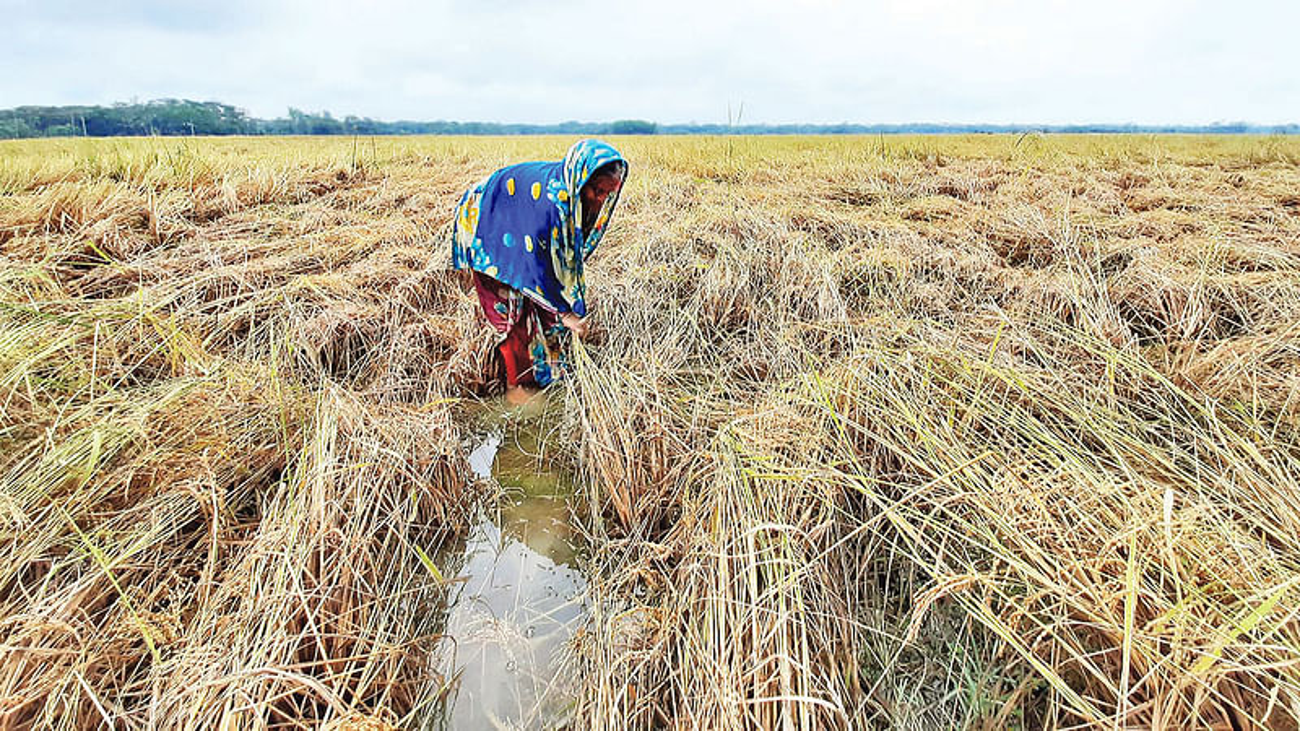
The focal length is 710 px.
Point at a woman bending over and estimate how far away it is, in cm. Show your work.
Position in the image: (537, 254)
Edges: (507, 397), (572, 147)
Apparent size = √((572 - 507)² + (397 - 147)²) = 258 px
Physical size ≈ 103.1 cm
Depth = focal length · physical size / apparent size = 710 · 103.1 / 258 = 283.7 cm
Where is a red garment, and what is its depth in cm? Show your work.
Position in the image: (517, 330)
Edges: (480, 272), (543, 384)
Apparent size = √((543 - 480)² + (384 - 272)²) = 129 px
Physical size ≈ 54.0 cm
Depth = focal length · physical size / apparent size = 710 · 54.0 / 129 = 297.2 cm
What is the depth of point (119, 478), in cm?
183.4
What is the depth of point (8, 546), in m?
1.666
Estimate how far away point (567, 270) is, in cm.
280.9
